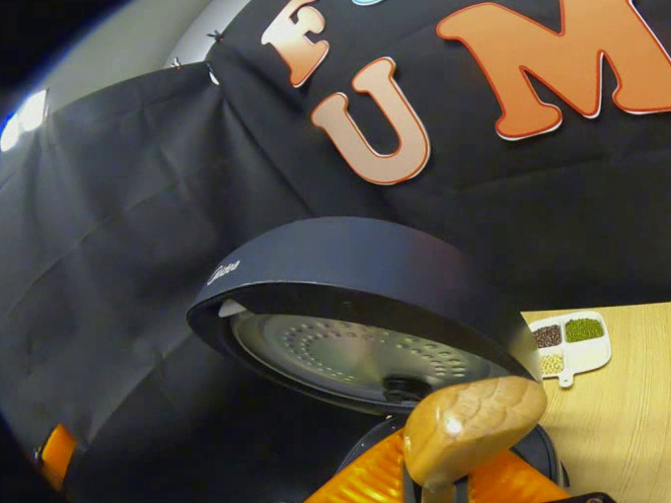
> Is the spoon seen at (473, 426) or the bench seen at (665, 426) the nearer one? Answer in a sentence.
Checking the spoon seen at (473, 426) against the bench seen at (665, 426), the one with less depth is the spoon.
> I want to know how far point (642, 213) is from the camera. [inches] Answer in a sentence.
The camera sees point (642, 213) at a depth of 13.5 inches.
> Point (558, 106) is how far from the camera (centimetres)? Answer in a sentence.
Along the camera's viewing axis, point (558, 106) is 37.2 centimetres out.
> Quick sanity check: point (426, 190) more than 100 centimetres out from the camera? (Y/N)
N
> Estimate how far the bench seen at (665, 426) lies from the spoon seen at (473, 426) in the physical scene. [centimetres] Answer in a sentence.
Measured in 3D, the distance from the spoon seen at (473, 426) to the bench seen at (665, 426) is 40.4 centimetres.
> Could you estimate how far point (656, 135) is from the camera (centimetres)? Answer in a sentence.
In this image, the depth of point (656, 135) is roughly 26.4 centimetres.
